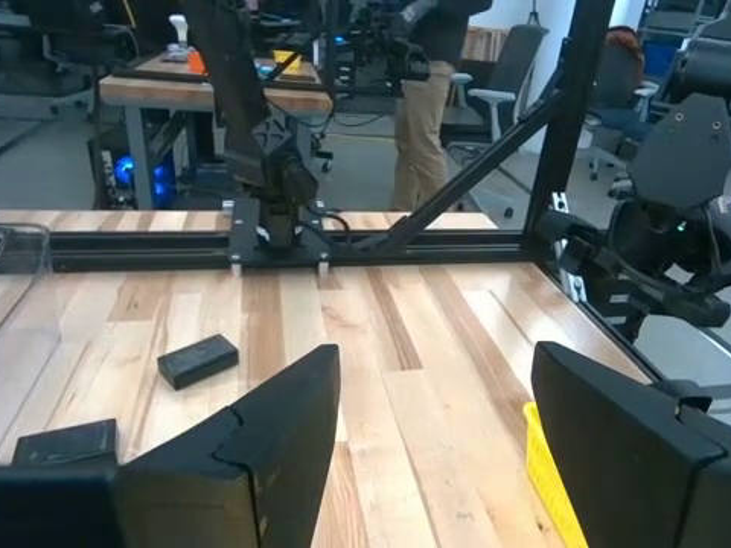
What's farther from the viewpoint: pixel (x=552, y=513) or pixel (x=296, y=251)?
It would be pixel (x=296, y=251).
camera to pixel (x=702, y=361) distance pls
I'd say 1.953 metres.
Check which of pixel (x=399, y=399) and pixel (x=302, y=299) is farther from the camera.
Pixel (x=302, y=299), I'd say.
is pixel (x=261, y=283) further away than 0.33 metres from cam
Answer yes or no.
Yes.
